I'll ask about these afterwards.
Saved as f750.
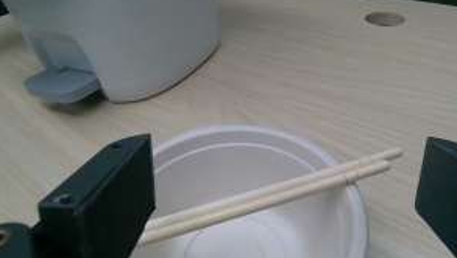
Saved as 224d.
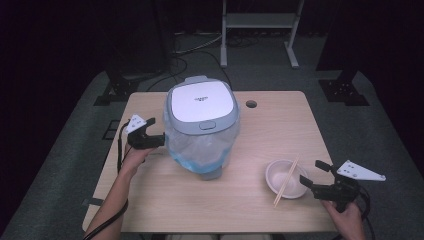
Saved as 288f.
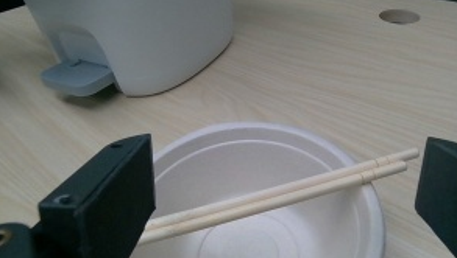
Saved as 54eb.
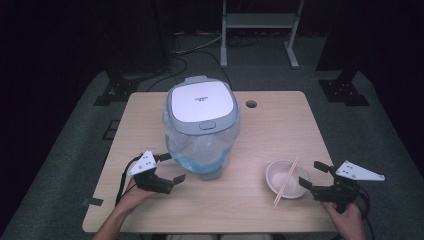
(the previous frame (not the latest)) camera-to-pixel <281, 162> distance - 20.6 centimetres
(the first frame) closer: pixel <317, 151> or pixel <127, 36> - pixel <317, 151>
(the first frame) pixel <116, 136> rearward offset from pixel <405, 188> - 8.4 centimetres
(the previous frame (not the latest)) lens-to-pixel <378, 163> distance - 16.5 centimetres
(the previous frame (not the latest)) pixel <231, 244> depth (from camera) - 19.7 centimetres
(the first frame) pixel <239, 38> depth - 42.2 centimetres
